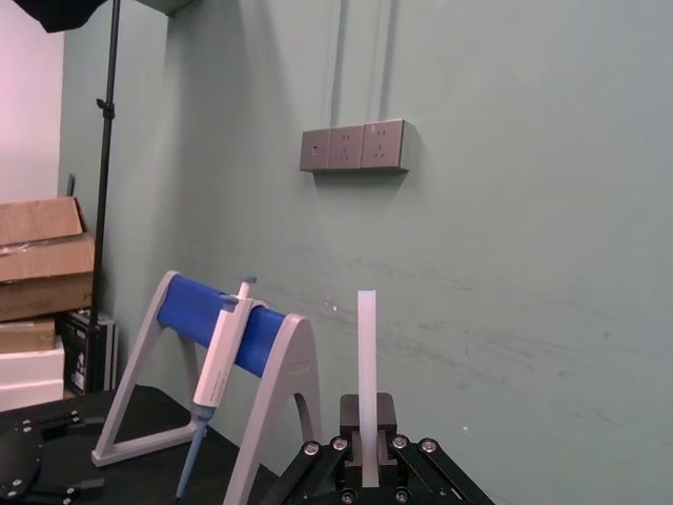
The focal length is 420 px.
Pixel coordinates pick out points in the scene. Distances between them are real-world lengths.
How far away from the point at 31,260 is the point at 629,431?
1.842 metres

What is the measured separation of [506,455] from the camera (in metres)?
0.646

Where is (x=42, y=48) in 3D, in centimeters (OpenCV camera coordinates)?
(-155.4, -109.7, 214.1)

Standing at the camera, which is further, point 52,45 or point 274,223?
point 52,45

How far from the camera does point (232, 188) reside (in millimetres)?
1139

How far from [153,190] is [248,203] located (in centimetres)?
57.1

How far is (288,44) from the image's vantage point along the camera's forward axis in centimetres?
99.8

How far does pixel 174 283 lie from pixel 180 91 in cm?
99.2

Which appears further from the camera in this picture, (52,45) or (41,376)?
(52,45)

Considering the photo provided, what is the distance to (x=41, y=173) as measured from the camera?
7.279 feet

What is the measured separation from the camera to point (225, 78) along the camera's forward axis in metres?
1.176

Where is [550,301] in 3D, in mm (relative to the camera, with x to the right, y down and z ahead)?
(310, 62, 608)

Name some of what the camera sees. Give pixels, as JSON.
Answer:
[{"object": "rod", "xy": [367, 347]}]

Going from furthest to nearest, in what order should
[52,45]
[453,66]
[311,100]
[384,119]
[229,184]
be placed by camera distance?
1. [52,45]
2. [229,184]
3. [311,100]
4. [384,119]
5. [453,66]

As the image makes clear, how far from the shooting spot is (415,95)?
765 millimetres

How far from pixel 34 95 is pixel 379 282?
2319 mm

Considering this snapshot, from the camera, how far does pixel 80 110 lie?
2.049 m

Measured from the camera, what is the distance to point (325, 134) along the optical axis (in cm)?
86.4
